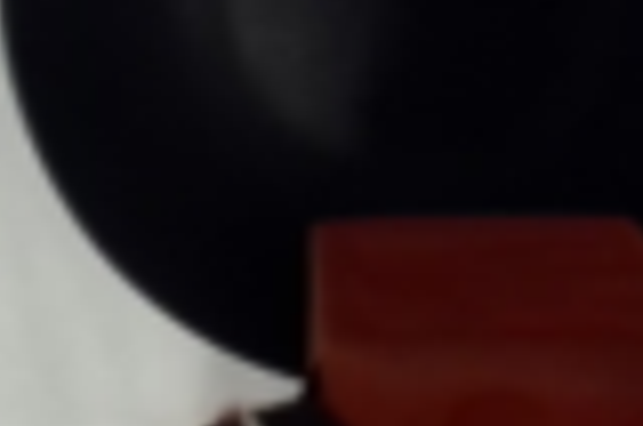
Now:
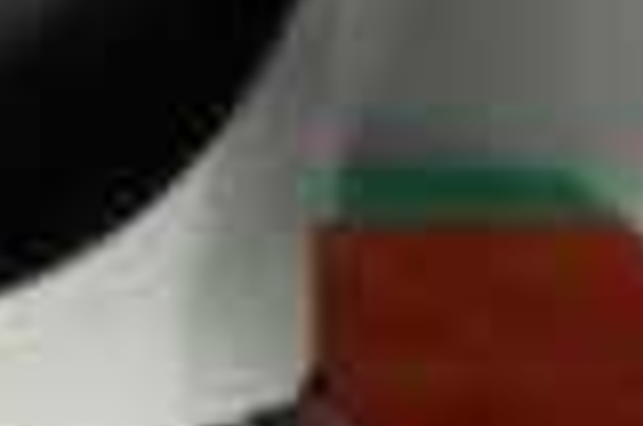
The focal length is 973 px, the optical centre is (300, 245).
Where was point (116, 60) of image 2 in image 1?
[575, 183]
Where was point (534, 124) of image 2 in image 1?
out of view
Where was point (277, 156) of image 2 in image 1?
out of view
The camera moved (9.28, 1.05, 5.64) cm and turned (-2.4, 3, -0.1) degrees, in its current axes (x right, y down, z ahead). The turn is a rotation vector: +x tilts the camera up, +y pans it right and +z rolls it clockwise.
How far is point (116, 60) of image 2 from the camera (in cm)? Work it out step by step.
Same point in image 1: (575, 183)
Lens distortion: small
Corrected for the turn = (575, 183) rotated by (2.4, -3, 0.1) degrees = (522, 143)
Disparity in x = 522 - 116 = 406 px
Pixels from centre = 522 - 300 = 222 px
Depth = (focal length * move right - pixels from centre * move ahead) / disparity = (973 * 9.28 - 222 * 5.64) / 406 = (9029.44 - 1252.08) / 406 = 7777.36 / 406 = 19.2 cm
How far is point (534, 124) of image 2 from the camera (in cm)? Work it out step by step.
Same point in image 1: out of view, so can't triangulate
Depth ~ 21.2 cm
